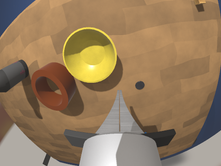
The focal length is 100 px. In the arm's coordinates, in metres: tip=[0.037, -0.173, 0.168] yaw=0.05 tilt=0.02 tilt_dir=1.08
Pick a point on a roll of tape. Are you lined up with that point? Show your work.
Roll of tape: pixel (60, 80)
Where the gripper would land: (119, 70)
Offset right in the image ≈ -0.112 m
Offset up in the image ≈ -0.002 m
Image right, in the arm's axes = (cos(yaw), sin(yaw)) = (cos(0.05), sin(0.05)) = (0.999, 0.050)
Image up, in the arm's axes = (-sin(yaw), cos(yaw)) = (-0.050, 0.999)
Move = offset right * image right + offset up * image up = -0.112 * (0.999, 0.050) + (-0.002) * (-0.050, 0.999) = (-0.112, -0.008) m
Target = tip + move = (0.037, -0.173) + (-0.112, -0.008) = (-0.075, -0.181) m
Length of the move = sqrt((-0.112)^2 + (-0.008)^2) = 0.112 m
Lined up (within 0.02 m)? 0.112 >= 0.02, so no
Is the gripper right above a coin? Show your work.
Coin: pixel (139, 85)
Where the gripper would land: (119, 70)
Offset right in the image ≈ 0.046 m
Offset up in the image ≈ -0.034 m
Image right, in the arm's axes = (cos(yaw), sin(yaw)) = (cos(0.05), sin(0.05)) = (0.999, 0.050)
Image up, in the arm's axes = (-sin(yaw), cos(yaw)) = (-0.050, 0.999)
Move = offset right * image right + offset up * image up = 0.046 * (0.999, 0.050) + (-0.034) * (-0.050, 0.999) = (0.048, -0.032) m
Target = tip + move = (0.037, -0.173) + (0.048, -0.032) = (0.085, -0.205) m
Length of the move = sqrt(0.048^2 + (-0.032)^2) = 0.058 m
Lined up (within 0.02 m)? 0.058 >= 0.02, so no
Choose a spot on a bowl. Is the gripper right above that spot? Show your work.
Bowl: pixel (89, 55)
Where the gripper would land: (119, 70)
Offset right in the image ≈ -0.059 m
Offset up in the image ≈ 0.035 m
Image right, in the arm's axes = (cos(yaw), sin(yaw)) = (cos(0.05), sin(0.05)) = (0.999, 0.050)
Image up, in the arm's axes = (-sin(yaw), cos(yaw)) = (-0.050, 0.999)
Move = offset right * image right + offset up * image up = -0.059 * (0.999, 0.050) + 0.035 * (-0.050, 0.999) = (-0.061, 0.032) m
Target = tip + move = (0.037, -0.173) + (-0.061, 0.032) = (-0.024, -0.141) m
Length of the move = sqrt((-0.061)^2 + 0.032^2) = 0.069 m
Lined up (within 0.02 m)? 0.069 >= 0.02, so no
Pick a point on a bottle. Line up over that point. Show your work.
Bottle: pixel (14, 77)
Where the gripper would land: (119, 70)
Offset right in the image ≈ -0.261 m
Offset up in the image ≈ 0.002 m
Image right, in the arm's axes = (cos(yaw), sin(yaw)) = (cos(0.05), sin(0.05)) = (0.999, 0.050)
Image up, in the arm's axes = (-sin(yaw), cos(yaw)) = (-0.050, 0.999)
Move = offset right * image right + offset up * image up = -0.261 * (0.999, 0.050) + 0.002 * (-0.050, 0.999) = (-0.261, -0.011) m
Target = tip + move = (0.037, -0.173) + (-0.261, -0.011) = (-0.224, -0.184) m
Length of the move = sqrt((-0.261)^2 + (-0.011)^2) = 0.261 m
Lined up before moving (within 0.02 m)? 0.261 >= 0.02, so no
